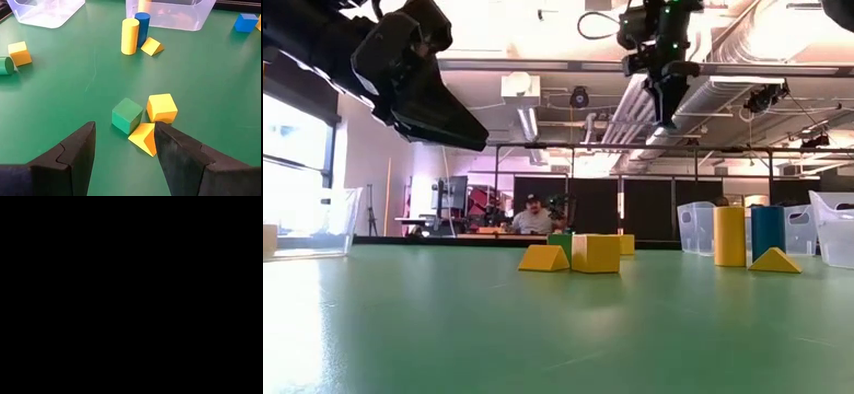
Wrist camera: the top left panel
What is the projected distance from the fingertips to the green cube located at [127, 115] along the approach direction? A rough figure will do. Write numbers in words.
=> one hundred four millimetres
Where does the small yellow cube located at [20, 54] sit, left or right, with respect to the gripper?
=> left
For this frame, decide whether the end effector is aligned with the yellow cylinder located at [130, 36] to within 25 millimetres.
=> no
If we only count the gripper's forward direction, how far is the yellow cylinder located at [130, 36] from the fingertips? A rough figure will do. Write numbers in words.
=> two hundred forty-three millimetres
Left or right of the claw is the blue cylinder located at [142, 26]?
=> right
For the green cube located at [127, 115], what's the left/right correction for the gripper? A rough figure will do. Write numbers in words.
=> right by ten millimetres
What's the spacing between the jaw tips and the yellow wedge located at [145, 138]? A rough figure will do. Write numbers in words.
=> one hundred eleven millimetres
